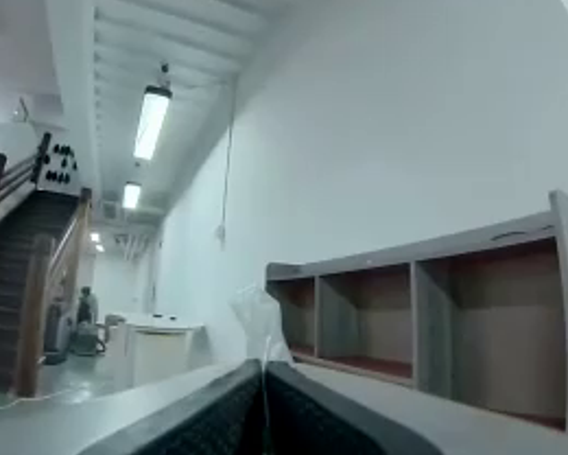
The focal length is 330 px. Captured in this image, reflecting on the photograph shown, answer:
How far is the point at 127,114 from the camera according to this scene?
299.2 cm

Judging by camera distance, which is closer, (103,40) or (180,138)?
(103,40)

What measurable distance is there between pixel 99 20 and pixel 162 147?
1.859 metres

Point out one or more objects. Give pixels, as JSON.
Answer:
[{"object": "thin clear plastic packet", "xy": [254, 311]}]

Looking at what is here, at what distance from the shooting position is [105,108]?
2890 mm

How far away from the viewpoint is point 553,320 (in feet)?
1.451

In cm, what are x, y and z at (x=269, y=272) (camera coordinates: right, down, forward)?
(-4.8, 15.3, 111.1)

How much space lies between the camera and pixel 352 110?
103.0 centimetres

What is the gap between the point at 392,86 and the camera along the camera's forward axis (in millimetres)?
871

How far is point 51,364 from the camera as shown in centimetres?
315.4

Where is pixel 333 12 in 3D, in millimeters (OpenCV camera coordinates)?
(213, -895, 1211)

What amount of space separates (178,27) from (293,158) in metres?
1.425

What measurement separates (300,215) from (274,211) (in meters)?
0.232

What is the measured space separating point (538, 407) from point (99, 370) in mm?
4040

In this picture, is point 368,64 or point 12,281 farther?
point 12,281

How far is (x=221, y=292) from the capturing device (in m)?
1.989

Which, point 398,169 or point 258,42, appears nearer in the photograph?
point 398,169

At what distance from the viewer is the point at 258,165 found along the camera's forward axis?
170.6cm
